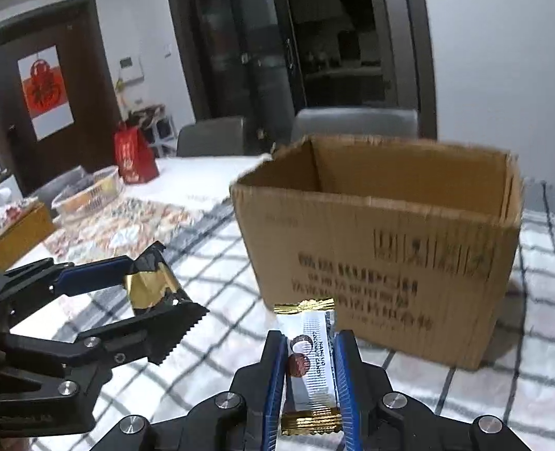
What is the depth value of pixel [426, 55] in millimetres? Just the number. 1093
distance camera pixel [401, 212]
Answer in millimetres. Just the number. 185
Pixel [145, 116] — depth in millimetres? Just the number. 2128
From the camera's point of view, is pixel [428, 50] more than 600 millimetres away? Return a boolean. true
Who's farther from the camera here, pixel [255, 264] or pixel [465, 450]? pixel [255, 264]
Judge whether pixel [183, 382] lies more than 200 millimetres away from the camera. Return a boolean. true
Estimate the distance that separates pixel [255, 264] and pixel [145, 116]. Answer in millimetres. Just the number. 2225
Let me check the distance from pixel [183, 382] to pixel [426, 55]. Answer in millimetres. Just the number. 1382
